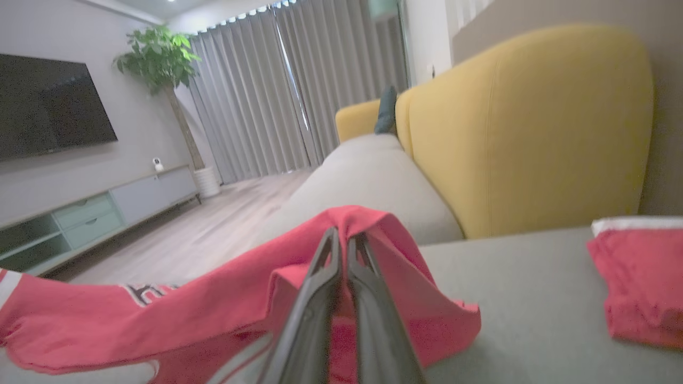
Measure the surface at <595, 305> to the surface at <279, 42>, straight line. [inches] roughly 162.4in
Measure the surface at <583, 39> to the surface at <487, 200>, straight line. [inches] roughly 12.0in
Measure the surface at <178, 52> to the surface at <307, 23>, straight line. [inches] roughly 63.4in
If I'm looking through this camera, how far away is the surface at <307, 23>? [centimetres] roughly 333.8cm
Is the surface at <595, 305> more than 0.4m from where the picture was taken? no
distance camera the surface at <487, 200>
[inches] roughly 20.9in
